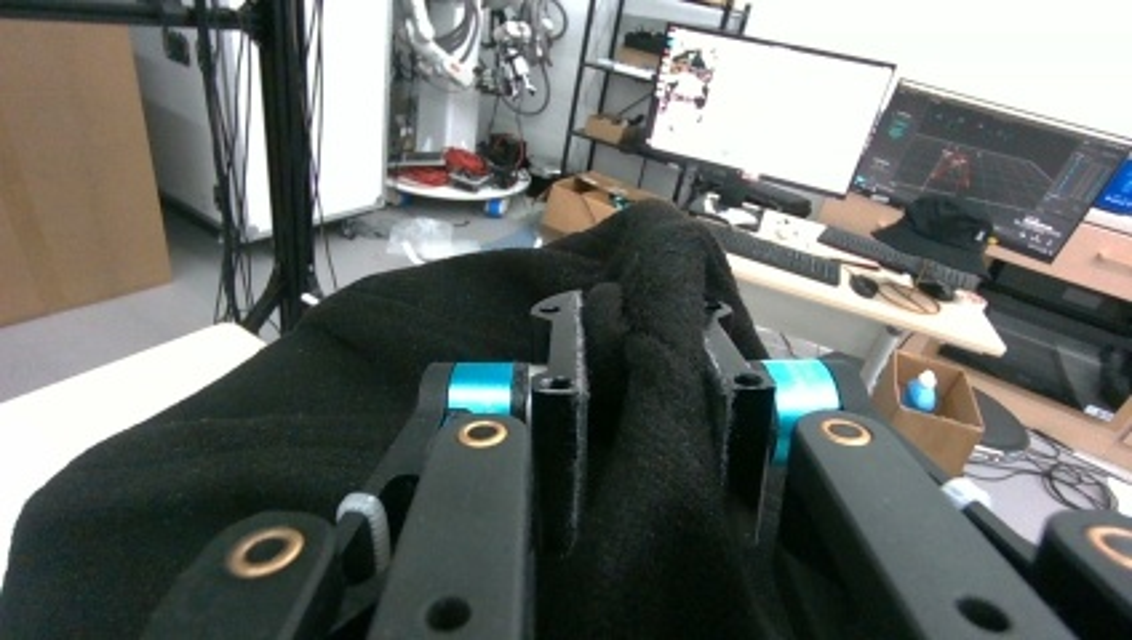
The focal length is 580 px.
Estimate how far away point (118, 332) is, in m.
1.846
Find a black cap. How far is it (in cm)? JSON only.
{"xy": [941, 233], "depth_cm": 144.3}
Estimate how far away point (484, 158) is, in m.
3.475
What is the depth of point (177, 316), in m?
1.966
